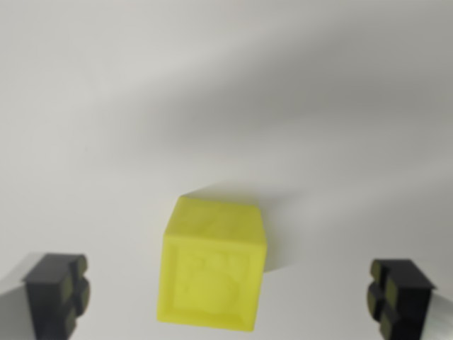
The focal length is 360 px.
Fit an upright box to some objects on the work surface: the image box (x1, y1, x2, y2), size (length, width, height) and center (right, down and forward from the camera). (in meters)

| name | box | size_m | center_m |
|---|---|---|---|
| yellow cube | [157, 196, 267, 331] | [0.054, 0.054, 0.055] | [-0.008, 0.052, 0.218] |

